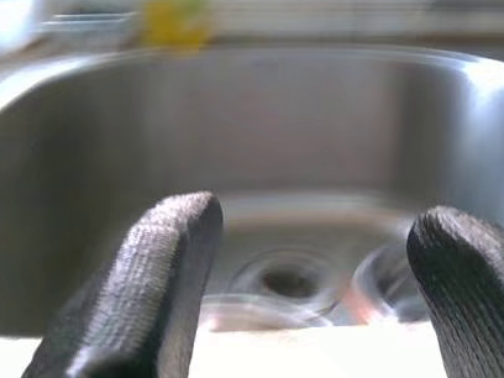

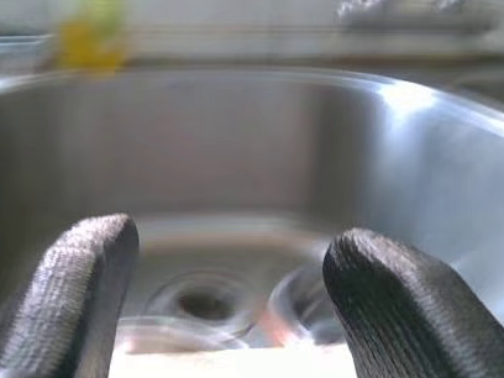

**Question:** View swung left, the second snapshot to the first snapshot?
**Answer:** yes

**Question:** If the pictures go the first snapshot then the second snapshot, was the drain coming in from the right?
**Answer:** yes

